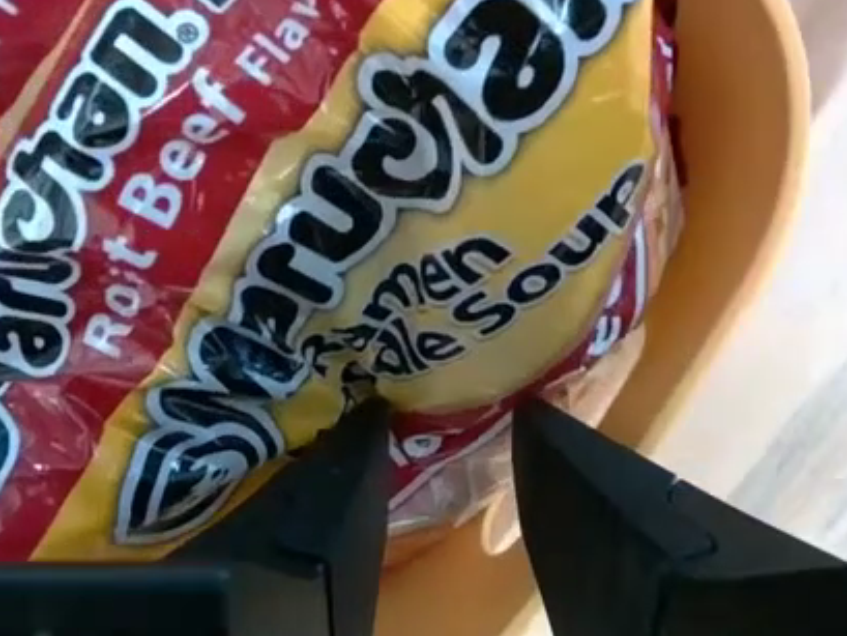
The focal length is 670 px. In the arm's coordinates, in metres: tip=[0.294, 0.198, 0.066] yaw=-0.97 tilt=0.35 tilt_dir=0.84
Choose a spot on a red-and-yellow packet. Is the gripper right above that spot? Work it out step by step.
Red-and-yellow packet: at (400, 266)
Going straight down, the gripper lands at: (446, 427)
Error right in the picture ≈ -0.005 m
Error up in the picture ≈ 0.024 m
Picture right, in the arm's axes = (cos(yaw), sin(yaw)) = (cos(-0.97), sin(-0.97)) = (0.565, -0.825)
Picture up, in the arm's axes = (-sin(yaw), cos(yaw)) = (0.825, 0.565)
Move = error right · picture right + error up · picture up = -0.005 · (0.565, -0.825) + 0.024 · (0.825, 0.565) = (0.017, 0.018) m
New position = tip + move = (0.294, 0.198) + (0.017, 0.018) = (0.311, 0.216) m
Distance to move = √(0.017² + 0.018²) = 0.025 m
Lined up (within 0.02 m)? 0.025 ≥ 0.02, so no
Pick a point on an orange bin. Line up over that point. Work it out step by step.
Orange bin: at (742, 204)
Going straight down, the gripper lands at: (446, 427)
Error right in the picture ≈ 0.045 m
Error up in the picture ≈ 0.035 m
Picture right, in the arm's axes = (cos(yaw), sin(yaw)) = (cos(-0.97), sin(-0.97)) = (0.565, -0.825)
Picture up, in the arm's axes = (-sin(yaw), cos(yaw)) = (0.825, 0.565)
Move = error right · picture right + error up · picture up = 0.045 · (0.565, -0.825) + 0.035 · (0.825, 0.565) = (0.054, -0.017) m
New position = tip + move = (0.294, 0.198) + (0.054, -0.017) = (0.348, 0.181) m
Distance to move = √(0.054² + (-0.017)²) = 0.057 m
Lined up to begin with (within 0.02 m)? 0.057 ≥ 0.02, so no
